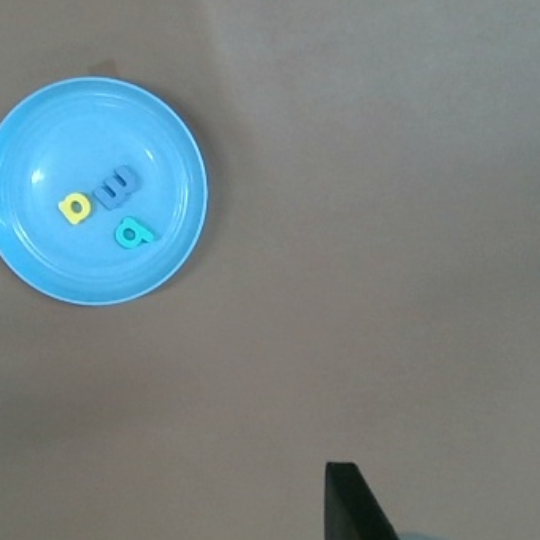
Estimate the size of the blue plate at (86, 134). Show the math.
Physical span ~ 19.6 cm
Edges: (13, 110), (173, 271)
Span in pixels = sqrt((173 - 13)**2 + (271 - 110)**2) = 227 px
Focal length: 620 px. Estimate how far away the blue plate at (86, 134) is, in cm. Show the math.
Depth = focal length * physical span / span in pixels = 620 * 19.6 / 227 = 53.5 cm
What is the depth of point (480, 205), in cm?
55.6
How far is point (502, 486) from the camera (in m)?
0.591
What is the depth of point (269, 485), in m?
0.593
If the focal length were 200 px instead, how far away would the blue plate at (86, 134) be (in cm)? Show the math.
Depth = focal length * physical span / span in pixels = 200 * 19.6 / 227 = 17.3 cm
